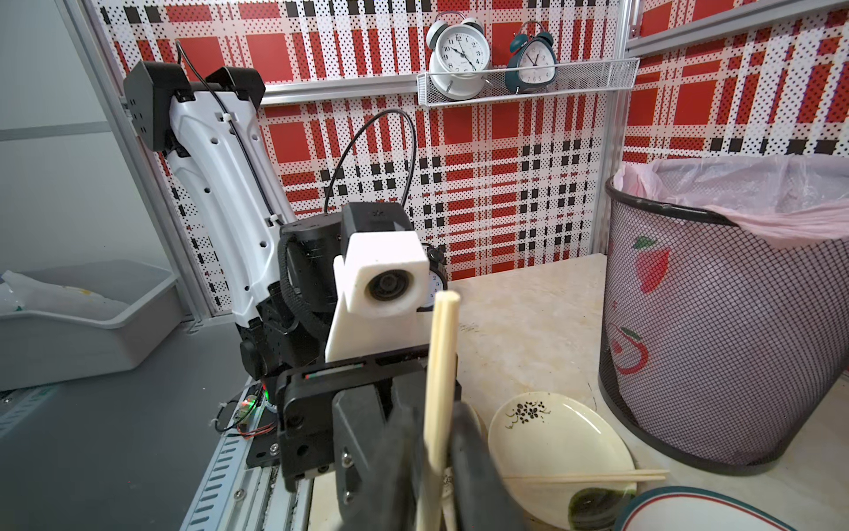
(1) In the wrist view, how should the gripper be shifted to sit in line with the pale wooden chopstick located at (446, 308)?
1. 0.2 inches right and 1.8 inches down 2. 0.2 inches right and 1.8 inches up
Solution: 2
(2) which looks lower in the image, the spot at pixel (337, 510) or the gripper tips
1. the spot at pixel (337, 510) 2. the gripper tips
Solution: 1
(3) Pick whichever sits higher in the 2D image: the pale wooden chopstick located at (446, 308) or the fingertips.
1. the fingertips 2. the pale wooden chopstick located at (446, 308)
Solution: 2
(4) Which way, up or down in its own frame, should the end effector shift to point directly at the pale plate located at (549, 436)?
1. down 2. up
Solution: 1
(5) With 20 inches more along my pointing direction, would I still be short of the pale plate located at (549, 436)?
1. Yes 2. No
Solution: 2
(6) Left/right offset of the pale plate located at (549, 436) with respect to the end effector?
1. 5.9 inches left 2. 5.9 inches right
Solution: 2
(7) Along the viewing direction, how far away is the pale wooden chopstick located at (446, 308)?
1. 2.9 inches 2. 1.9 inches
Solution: 1
